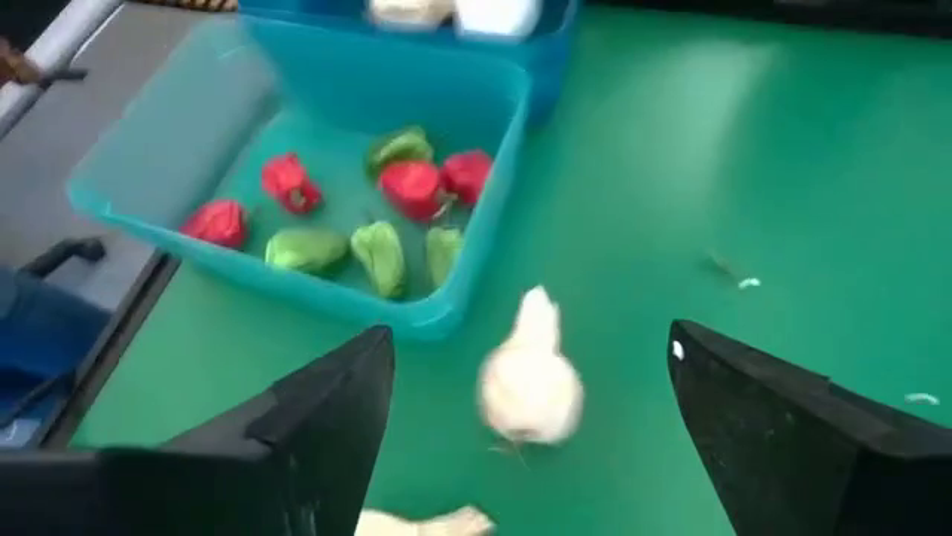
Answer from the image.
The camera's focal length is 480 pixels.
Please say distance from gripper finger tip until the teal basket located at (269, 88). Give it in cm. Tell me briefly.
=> approx 25.7 cm
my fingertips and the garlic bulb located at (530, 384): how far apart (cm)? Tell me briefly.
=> About 10.1 cm straight-line.
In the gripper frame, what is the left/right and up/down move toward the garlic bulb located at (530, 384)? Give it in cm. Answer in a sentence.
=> The gripper should go 1.2 cm right and 6.3 cm down.
